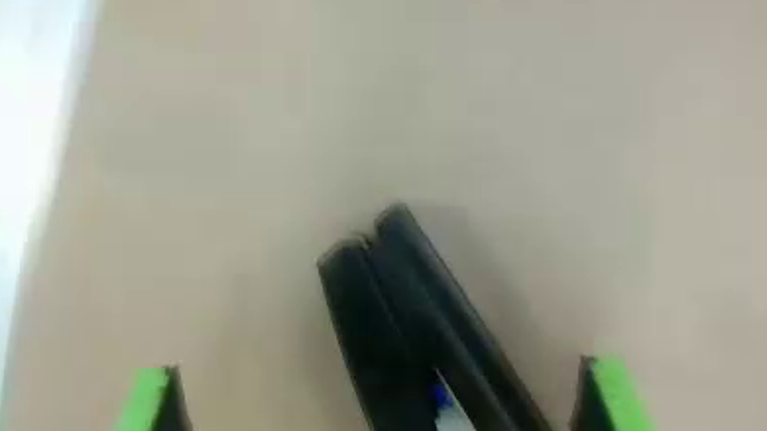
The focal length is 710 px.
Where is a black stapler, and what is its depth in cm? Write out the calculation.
Position in the image: (441, 390)
Edge pixels: (366, 413), (498, 347)
Size in the image = √((498 − 366)² + (413 − 347)²) = 148 px
Physical size ≈ 4.8 cm
Depth = focal length × physical size / size in the image = 710 × 4.8 / 148 = 23.0 cm
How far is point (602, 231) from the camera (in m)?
0.240
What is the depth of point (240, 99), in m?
0.253
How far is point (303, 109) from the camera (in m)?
0.250
